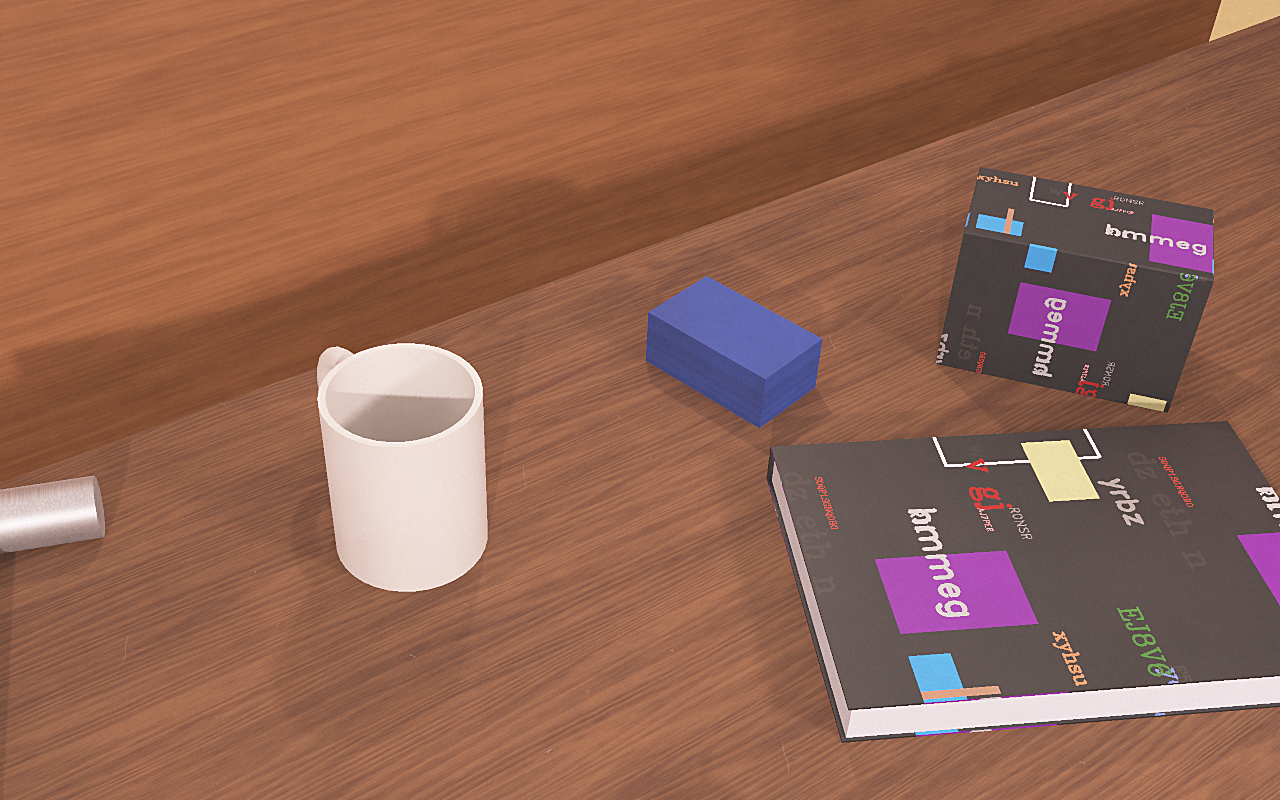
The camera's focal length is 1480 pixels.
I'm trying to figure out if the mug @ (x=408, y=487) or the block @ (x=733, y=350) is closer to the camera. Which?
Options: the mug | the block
the mug
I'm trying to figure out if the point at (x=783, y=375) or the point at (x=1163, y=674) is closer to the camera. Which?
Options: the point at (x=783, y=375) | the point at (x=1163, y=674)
the point at (x=1163, y=674)
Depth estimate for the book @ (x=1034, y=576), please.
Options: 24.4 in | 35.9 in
24.4 in
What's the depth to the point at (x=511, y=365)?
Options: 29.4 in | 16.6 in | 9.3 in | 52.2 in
29.4 in
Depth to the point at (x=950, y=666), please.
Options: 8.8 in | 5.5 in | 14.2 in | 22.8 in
22.8 in
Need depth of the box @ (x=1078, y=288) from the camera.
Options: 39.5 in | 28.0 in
28.0 in
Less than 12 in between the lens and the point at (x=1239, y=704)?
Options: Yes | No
No
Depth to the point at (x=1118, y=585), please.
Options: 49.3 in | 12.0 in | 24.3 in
24.3 in
